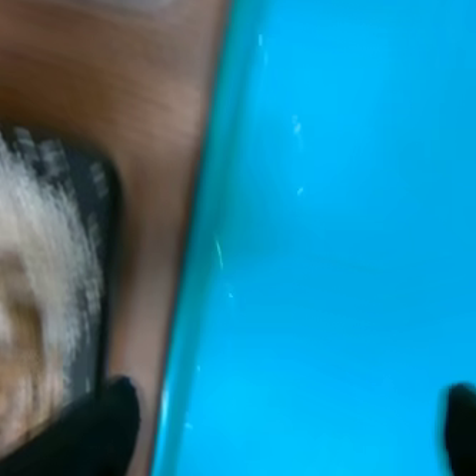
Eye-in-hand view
### Which horizontal and vertical shift centers the end effector on the teal plastic serving tray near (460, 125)?
A) right by 9.6 centimeters, up by 1.3 centimeters B) left by 9.6 centimeters, up by 1.3 centimeters
A) right by 9.6 centimeters, up by 1.3 centimeters

